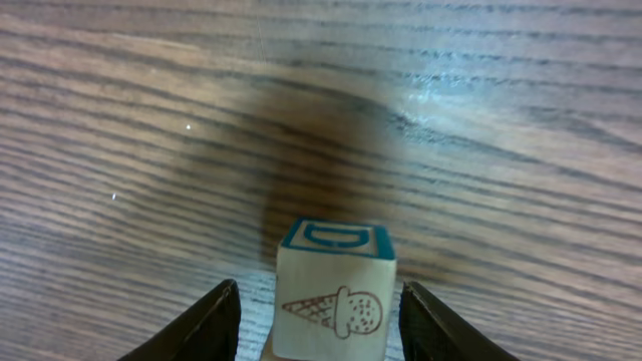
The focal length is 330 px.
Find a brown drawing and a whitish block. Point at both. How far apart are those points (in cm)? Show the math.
Brown drawing: at (348, 312), depth ≈ 7.8 cm
Whitish block: at (335, 259), depth ≈ 7.8 cm
Difference across the image ≈ 1.3 cm
Depth difference = 7.8 − 7.8 = 0.0 cm
Total distance = √(difference across the image² + depth difference²) = √(1.3² + 0.0²) = 1.3 cm
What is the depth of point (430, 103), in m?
0.100
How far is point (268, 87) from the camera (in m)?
0.105
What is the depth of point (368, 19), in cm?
9.9
